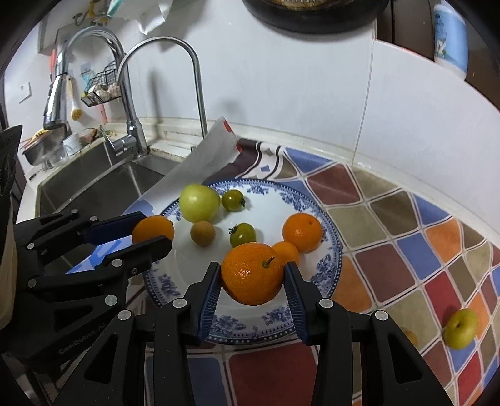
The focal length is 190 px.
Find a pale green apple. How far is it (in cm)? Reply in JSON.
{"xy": [199, 202], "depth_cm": 20.8}
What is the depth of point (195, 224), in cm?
20.7
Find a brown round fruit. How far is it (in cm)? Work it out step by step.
Pixel: (202, 233)
Edges: (203, 221), (203, 247)
Apparent size = 247 - 221 = 26 px
Actual size ≈ 2.8 cm
Depth = focal length × actual size / apparent size = 190 × 2.8 / 26 = 20.5 cm
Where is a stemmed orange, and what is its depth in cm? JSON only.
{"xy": [253, 273], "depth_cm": 10.6}
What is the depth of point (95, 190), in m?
0.352
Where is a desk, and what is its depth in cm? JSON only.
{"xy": [391, 256], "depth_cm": 19.2}
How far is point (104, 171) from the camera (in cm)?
41.4
